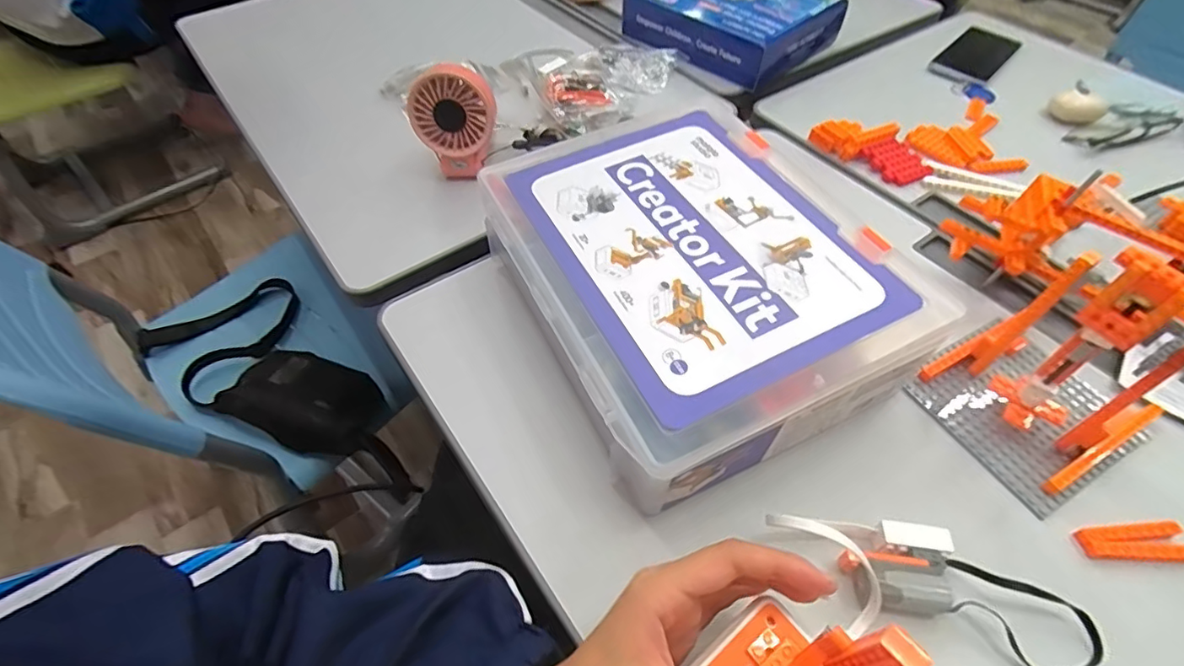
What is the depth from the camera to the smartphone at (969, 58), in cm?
75.4
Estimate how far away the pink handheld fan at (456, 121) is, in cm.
52.8
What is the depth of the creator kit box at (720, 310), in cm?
43.0
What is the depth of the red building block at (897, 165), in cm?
59.2
